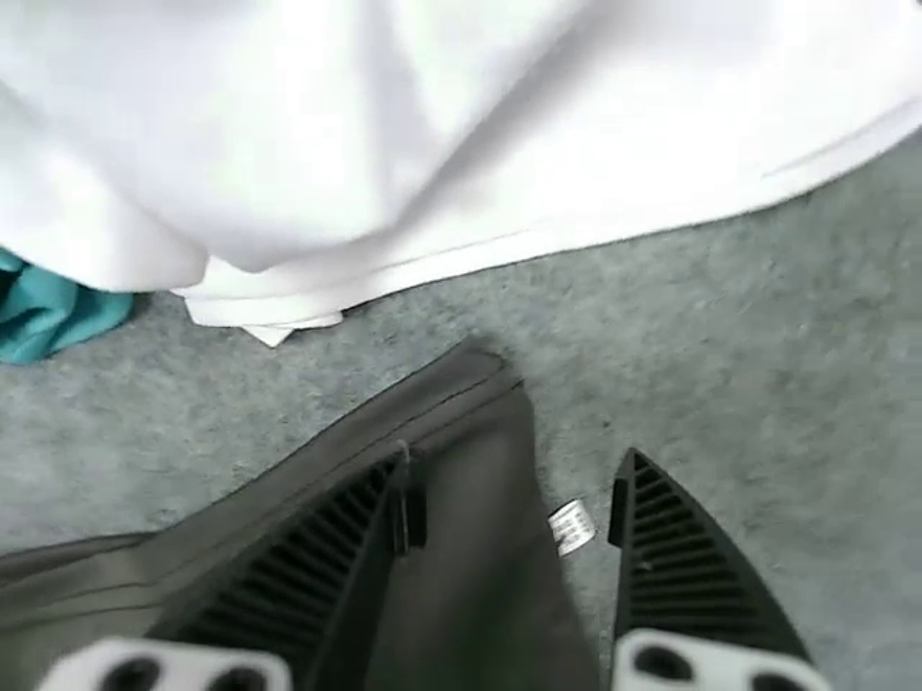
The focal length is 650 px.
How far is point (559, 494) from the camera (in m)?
0.211
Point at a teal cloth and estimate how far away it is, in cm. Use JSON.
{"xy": [49, 313], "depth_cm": 16.6}
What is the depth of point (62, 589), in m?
0.201
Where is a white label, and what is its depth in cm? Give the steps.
Location: (571, 524)
Endpoints: (553, 535), (589, 517)
Apparent span = √((589 - 553)² + (535 - 517)²) = 40 px
Physical span ≈ 1.3 cm
Distance = focal length × physical span / apparent span = 650 × 1.3 / 40 = 21.1 cm
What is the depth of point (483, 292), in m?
0.185
